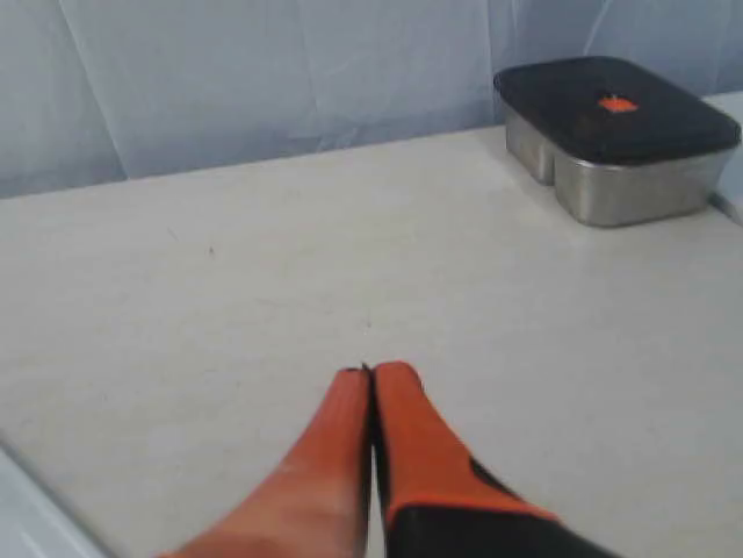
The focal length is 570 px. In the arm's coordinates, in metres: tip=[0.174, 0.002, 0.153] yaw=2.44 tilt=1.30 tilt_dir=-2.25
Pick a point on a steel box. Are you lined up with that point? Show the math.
Steel box: pixel (615, 140)
Where the gripper would land if lowered vertically: below the image
Offset right in the image ≈ 0.200 m
Offset up in the image ≈ 0.375 m
Image right, in the arm's axes = (cos(yaw), sin(yaw)) = (cos(2.44), sin(2.44)) = (-0.764, 0.645)
Image up, in the arm's axes = (-sin(yaw), cos(yaw)) = (-0.645, -0.764)
Move = offset right × image right + offset up × image up = 0.200 × (-0.764, 0.645) + 0.375 × (-0.645, -0.764) = (-0.395, -0.157) m
Goal = tip + move = (0.174, 0.002) + (-0.395, -0.157) = (-0.221, -0.155) m
Length of the move = √((-0.395)² + (-0.157)²) = 0.425 m
Lined up (within 0.02 m)? 0.425 ≥ 0.02, so no
